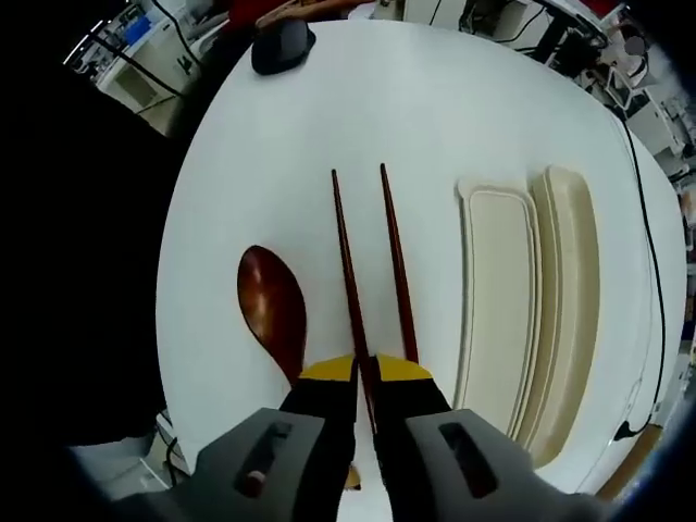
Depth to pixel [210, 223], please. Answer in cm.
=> Around 14 centimetres
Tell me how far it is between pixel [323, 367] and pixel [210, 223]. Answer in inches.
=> Around 5 inches
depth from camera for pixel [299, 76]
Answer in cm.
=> Around 16 centimetres
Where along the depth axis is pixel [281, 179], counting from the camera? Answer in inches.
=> Around 6 inches
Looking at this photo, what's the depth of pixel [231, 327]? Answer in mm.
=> Around 128 millimetres
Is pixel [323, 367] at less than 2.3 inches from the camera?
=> No
